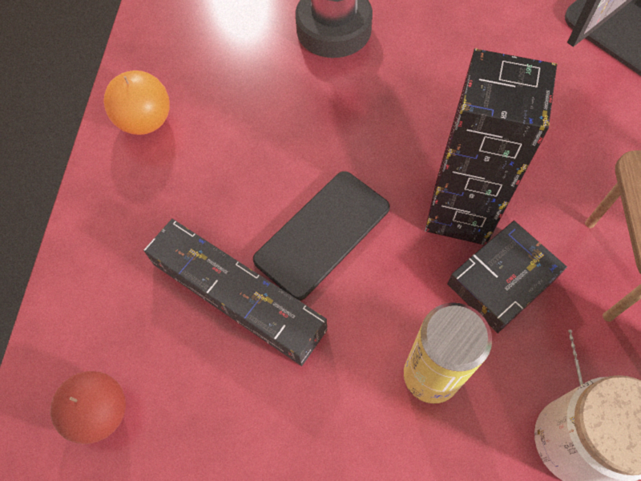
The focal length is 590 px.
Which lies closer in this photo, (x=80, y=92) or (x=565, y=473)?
(x=565, y=473)

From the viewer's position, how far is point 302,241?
613mm

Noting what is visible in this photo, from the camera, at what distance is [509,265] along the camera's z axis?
57.3cm

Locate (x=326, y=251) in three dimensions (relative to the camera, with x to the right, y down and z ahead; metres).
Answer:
(0.006, 0.011, 0.608)

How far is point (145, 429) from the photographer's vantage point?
0.54 meters

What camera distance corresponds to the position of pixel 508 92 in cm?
44.7

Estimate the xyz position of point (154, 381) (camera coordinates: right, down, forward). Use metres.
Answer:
(-0.159, 0.134, 0.562)

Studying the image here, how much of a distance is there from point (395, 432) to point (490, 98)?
30.3 centimetres

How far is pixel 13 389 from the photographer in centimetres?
56.2

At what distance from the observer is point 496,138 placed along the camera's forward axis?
0.46 meters

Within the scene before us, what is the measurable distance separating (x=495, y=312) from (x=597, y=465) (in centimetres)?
15.9

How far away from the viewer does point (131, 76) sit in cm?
64.4

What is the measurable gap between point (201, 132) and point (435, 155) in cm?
27.2

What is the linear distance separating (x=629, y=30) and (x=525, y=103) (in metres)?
0.40

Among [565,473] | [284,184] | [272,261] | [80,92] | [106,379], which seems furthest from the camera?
[80,92]

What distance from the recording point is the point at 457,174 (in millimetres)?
515

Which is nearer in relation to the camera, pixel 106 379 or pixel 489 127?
pixel 489 127
